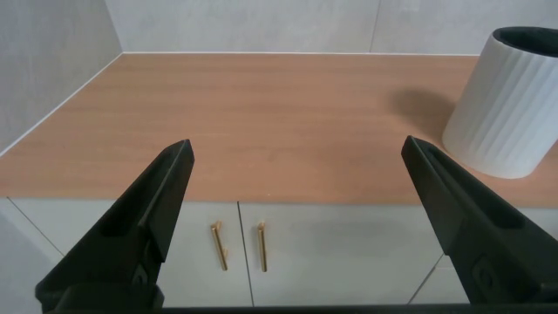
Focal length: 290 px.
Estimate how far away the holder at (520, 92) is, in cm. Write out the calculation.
Actual size ≈ 23.8 cm
Edge pixels: (483, 172), (551, 28)
Size in the image = √((551 - 483)² + (172 - 28)²) = 159 px
Distance = focal length × actual size / size in the image = 290 × 23.8 / 159 = 43.4 cm
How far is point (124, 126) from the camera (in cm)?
58.1
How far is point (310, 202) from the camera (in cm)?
43.8
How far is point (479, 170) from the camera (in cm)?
47.4
